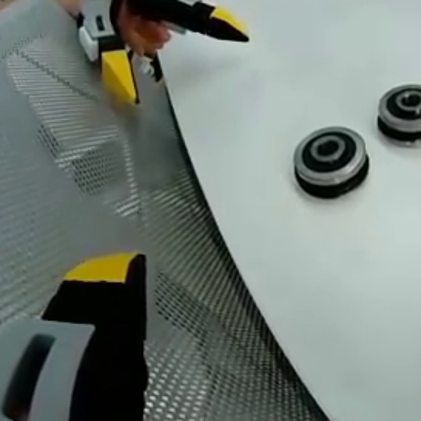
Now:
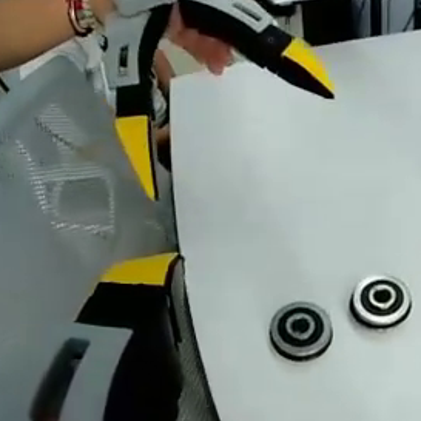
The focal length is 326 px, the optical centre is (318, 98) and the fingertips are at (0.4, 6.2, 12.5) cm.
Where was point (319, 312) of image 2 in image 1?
[347, 132]
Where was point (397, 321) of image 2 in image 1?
out of view
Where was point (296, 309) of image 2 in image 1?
[320, 135]
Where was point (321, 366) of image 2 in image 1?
[359, 199]
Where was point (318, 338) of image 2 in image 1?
[351, 158]
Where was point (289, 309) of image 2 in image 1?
[311, 137]
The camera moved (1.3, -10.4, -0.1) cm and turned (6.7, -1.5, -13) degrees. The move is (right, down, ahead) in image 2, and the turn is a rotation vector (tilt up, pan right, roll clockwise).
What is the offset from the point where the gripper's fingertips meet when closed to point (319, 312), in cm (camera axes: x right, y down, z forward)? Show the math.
Match in image 1: (347, 132)
Lens distortion: too large to triangulate
Depth by eye ≈ 19.4 cm
Right of the camera ≈ 0.1 cm
Down from the camera ≈ 15.0 cm
Offset = (right, down, depth) − fingertips = (0.1, 15.0, 19.4) − (0.4, 6.2, 12.5) = (-0.3, 8.8, 6.9) cm
Would the fingertips close on that exact spot? no
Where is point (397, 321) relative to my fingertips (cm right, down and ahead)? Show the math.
Match in image 1: out of view, so can't triangulate
Depth by eye ≈ 18.6 cm
Right of the camera ≈ 5.5 cm
Down from the camera ≈ 15.7 cm
Offset = (right, down, depth) − fingertips = (5.5, 15.7, 18.6) − (0.4, 6.2, 12.5) = (5.1, 9.5, 6.1) cm
Would the fingertips close on that exact spot? no
